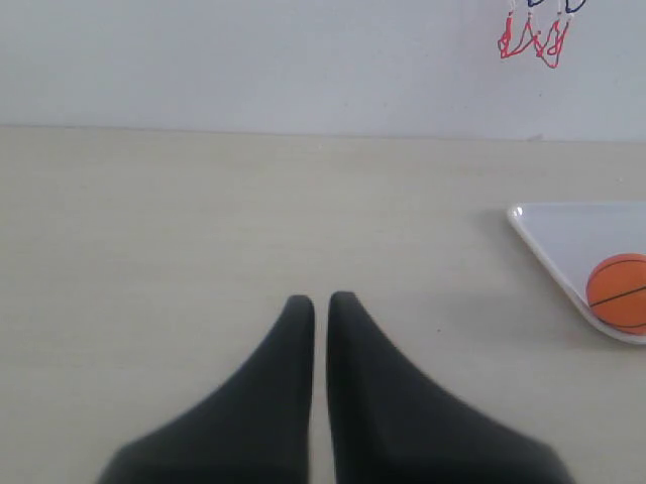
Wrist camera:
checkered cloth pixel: no checkered cloth in view
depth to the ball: 0.382 m
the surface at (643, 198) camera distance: 0.594 m
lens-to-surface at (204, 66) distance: 0.642 m
